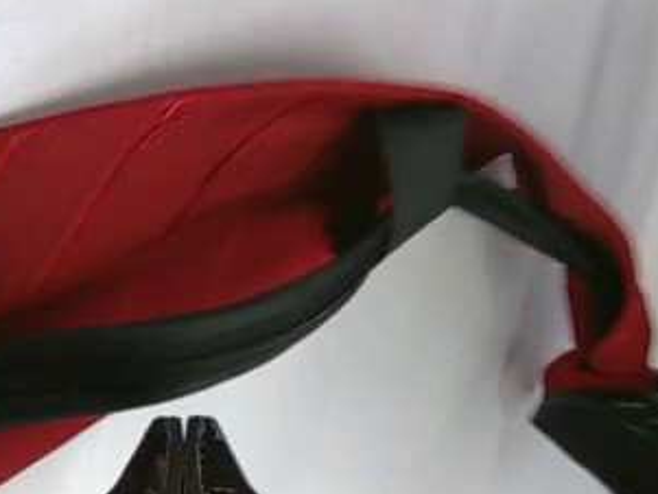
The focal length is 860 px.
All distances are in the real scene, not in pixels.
Point (652, 75) to point (366, 324), how far?

6.0 inches

I'm wondering how far point (322, 206) is from point (180, 429).

2.8 inches

the depth at point (180, 429)?

5.4 inches

From the camera's point of view, is point (322, 206) or point (538, 267) farther away?

point (538, 267)

Would you say point (285, 357) sits under 6.4 inches away from the camera? Write 1 for yes and 0 for no.

0

Report the depth value at point (86, 285).

6.0 inches

What's the depth to point (366, 324)?

9.0 inches

